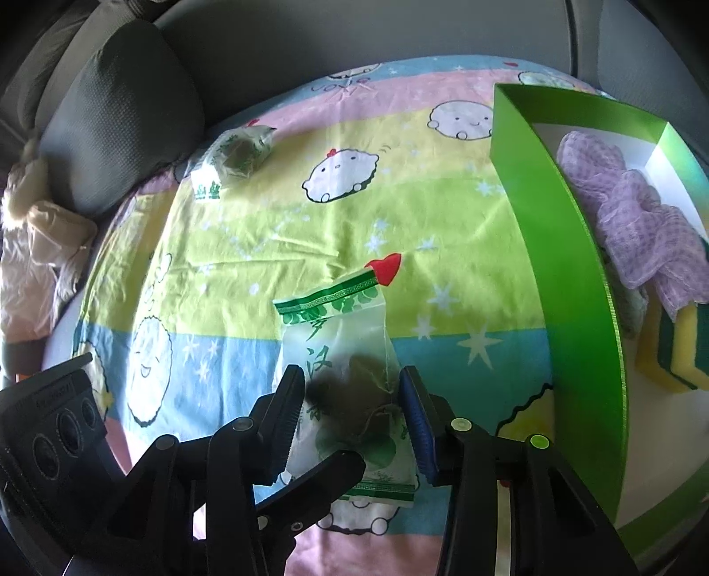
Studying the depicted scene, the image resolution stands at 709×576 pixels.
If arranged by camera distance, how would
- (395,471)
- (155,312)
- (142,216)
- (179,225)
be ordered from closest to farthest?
(395,471) < (155,312) < (179,225) < (142,216)

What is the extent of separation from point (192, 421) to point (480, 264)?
0.252 meters

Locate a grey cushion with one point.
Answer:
(120,111)

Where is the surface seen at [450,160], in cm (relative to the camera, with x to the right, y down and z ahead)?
(8.2, -11.9, 19.4)

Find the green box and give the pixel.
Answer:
(567, 266)

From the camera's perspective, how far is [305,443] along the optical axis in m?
0.116

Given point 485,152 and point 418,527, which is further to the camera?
point 485,152

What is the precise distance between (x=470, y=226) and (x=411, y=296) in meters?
0.065

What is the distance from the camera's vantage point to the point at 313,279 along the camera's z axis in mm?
191

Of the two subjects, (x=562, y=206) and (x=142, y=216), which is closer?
(x=562, y=206)

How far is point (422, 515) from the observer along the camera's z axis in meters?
0.120

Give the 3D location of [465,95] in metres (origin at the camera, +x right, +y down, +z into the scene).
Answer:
(0.130, -0.238, 0.225)

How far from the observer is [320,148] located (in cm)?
25.4

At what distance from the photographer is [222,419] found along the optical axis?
0.598 feet

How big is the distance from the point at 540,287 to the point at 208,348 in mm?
251

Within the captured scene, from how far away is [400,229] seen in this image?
0.185 metres

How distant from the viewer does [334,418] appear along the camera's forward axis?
4.45 inches

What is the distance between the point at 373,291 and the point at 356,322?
2.1 centimetres

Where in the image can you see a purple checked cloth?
(629, 222)

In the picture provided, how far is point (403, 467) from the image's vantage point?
11.1 cm

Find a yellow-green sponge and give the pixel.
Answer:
(683,355)
